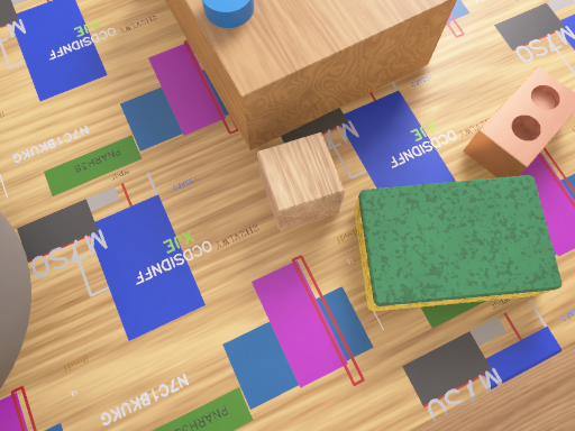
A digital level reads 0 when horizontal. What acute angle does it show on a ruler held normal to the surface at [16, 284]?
Roughly 6 degrees.
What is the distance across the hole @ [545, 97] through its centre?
Roughly 0.018 meters.
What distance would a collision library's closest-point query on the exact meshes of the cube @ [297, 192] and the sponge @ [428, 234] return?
Roughly 0.010 meters.
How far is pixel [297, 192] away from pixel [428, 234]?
Roughly 0.078 meters.
